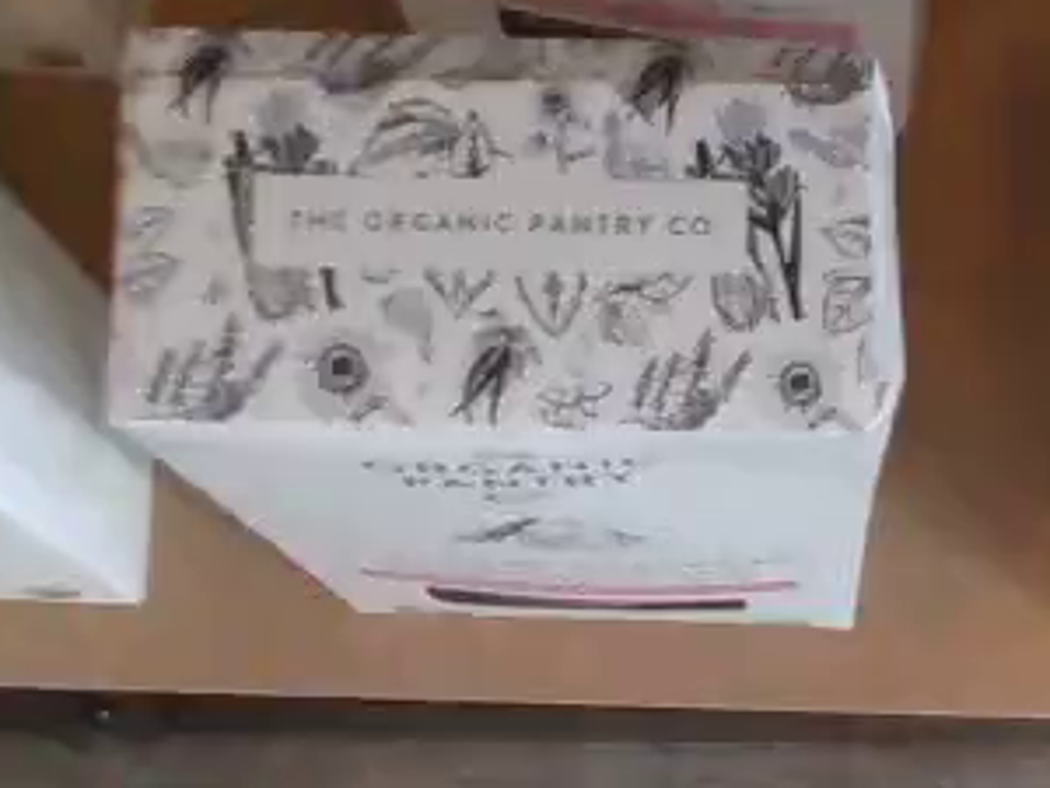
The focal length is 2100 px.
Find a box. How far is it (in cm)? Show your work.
Location: (516, 327)
Edges: (118, 315), (901, 339)
Span in the image = √((901 - 118)² + (339 - 315)²) = 783 px
True span ≈ 12.2 cm
Distance = focal length · true span / span in the image = 2100 · 12.2 / 783 = 32.7 cm
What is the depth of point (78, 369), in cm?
45.2
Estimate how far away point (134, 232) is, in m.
0.329
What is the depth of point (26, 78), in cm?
52.5
